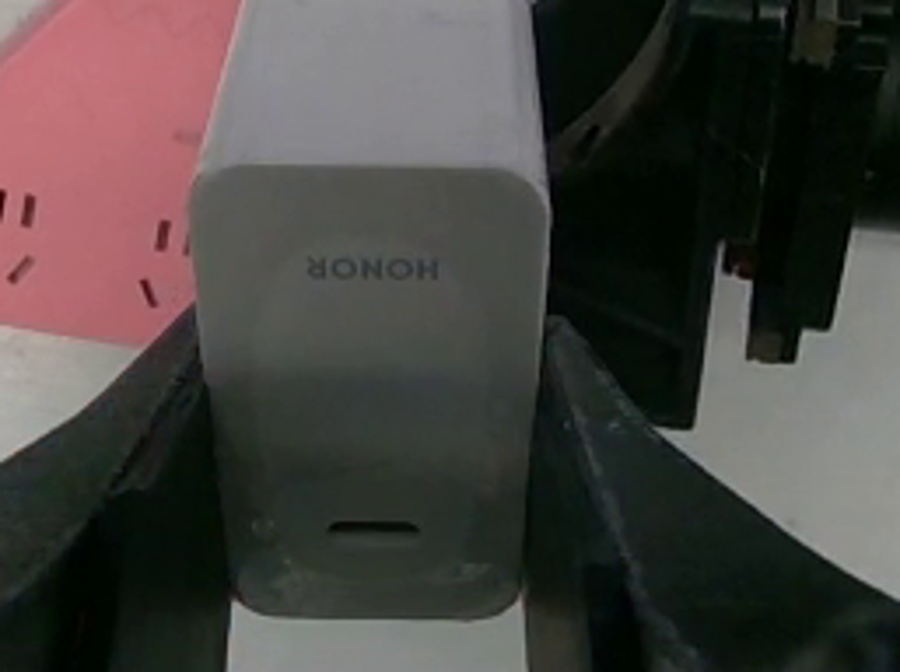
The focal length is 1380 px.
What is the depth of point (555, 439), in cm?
11.3
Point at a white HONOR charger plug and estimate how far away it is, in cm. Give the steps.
Pixel: (372, 204)
Endpoints: (190, 248), (548, 248)
Apparent size = 548 − 190 = 358 px
Physical size ≈ 2.9 cm
Depth = focal length × physical size ÷ apparent size = 1380 × 2.9 ÷ 358 = 11.2 cm
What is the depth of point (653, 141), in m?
0.23
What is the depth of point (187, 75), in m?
0.30
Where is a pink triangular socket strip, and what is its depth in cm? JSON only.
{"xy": [50, 246], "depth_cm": 30.5}
